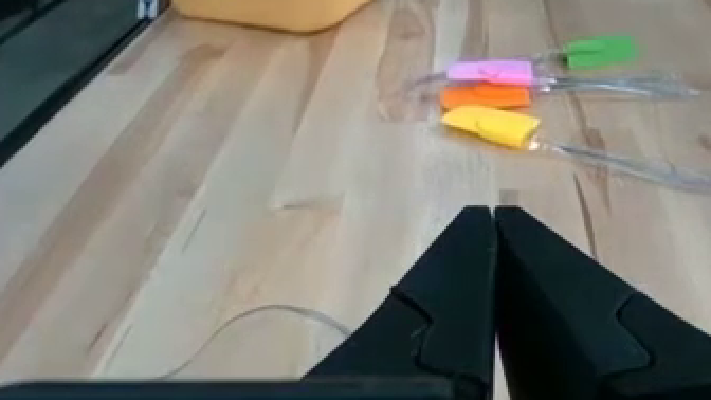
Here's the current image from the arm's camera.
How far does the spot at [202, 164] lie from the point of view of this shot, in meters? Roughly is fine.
approx. 0.44 m
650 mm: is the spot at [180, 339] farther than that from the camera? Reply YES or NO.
NO
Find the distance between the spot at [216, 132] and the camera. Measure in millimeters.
approx. 475 mm
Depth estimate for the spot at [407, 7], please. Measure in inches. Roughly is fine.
approx. 25 in
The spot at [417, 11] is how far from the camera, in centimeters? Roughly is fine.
approx. 61 cm
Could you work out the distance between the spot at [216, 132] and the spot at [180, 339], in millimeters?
approx. 184 mm
